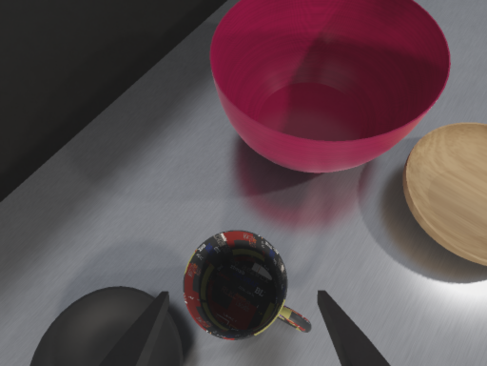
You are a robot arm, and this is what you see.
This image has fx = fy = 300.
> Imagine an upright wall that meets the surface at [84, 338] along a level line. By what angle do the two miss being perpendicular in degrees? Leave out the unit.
30
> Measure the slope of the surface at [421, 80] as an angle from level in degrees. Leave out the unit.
81
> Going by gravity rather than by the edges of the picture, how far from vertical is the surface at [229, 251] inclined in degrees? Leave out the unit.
3
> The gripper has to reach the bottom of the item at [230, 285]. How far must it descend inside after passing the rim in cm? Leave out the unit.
10.8
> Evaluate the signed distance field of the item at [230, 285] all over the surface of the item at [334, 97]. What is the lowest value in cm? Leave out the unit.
9.1
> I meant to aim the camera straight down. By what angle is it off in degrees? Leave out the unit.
26
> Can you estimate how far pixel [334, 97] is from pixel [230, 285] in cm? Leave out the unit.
31.4
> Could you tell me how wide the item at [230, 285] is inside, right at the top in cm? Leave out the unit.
8.5
